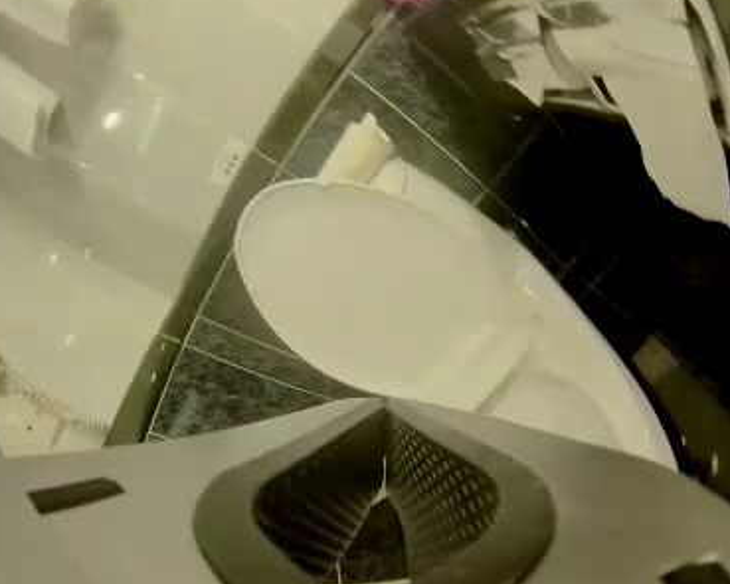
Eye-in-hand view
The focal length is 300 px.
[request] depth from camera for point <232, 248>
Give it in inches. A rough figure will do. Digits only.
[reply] 26
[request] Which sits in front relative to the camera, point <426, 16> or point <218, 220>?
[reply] point <426, 16>
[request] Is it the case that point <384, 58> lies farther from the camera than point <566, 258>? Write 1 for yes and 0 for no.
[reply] 0
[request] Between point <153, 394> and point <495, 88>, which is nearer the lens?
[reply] point <495, 88>
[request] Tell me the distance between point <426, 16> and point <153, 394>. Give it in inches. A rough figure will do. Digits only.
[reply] 33
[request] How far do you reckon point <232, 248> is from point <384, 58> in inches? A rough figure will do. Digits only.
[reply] 20
